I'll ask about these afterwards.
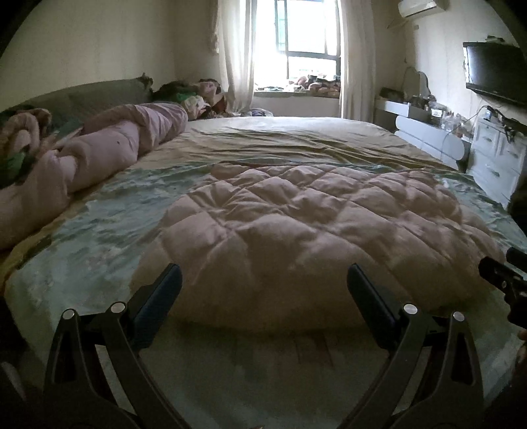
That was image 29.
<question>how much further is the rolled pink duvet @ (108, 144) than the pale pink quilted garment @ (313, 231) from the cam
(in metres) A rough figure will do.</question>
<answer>0.38</answer>
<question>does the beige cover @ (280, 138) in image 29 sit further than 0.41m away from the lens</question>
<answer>Yes.</answer>
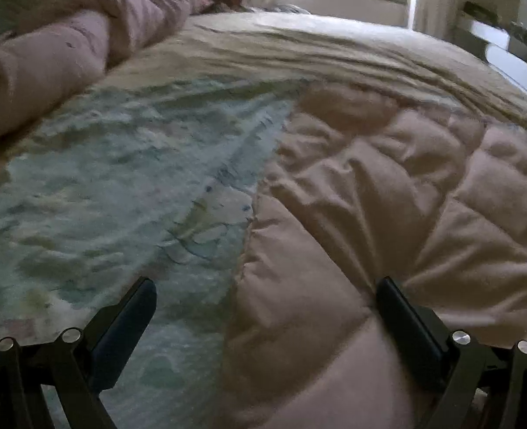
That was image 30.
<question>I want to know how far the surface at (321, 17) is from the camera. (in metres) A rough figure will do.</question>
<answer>1.10</answer>
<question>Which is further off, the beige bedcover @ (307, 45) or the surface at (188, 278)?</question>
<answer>beige bedcover @ (307, 45)</answer>
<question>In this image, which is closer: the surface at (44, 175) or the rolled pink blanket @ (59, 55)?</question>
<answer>surface at (44, 175)</answer>
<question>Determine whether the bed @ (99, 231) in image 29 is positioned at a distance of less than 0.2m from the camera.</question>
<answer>No.</answer>
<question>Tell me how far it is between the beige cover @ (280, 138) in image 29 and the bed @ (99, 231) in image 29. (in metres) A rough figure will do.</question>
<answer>0.81</answer>
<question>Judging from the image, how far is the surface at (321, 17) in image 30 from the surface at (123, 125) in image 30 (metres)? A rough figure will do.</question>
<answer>1.28</answer>
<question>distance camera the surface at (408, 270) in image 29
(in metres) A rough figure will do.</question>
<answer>0.16</answer>
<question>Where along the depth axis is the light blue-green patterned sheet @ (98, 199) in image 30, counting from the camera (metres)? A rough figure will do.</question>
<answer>0.23</answer>
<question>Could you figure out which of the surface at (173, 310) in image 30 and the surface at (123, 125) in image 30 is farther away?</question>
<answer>surface at (123, 125) in image 30</answer>
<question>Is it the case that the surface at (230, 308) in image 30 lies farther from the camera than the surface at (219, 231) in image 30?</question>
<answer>No.</answer>
